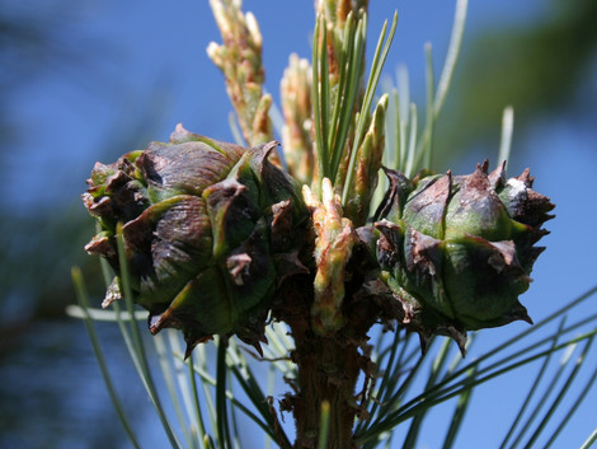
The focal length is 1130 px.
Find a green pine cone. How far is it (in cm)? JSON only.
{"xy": [200, 232], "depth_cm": 22.3}
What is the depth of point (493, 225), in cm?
22.8
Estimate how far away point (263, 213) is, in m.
0.232
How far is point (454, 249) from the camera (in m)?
0.228
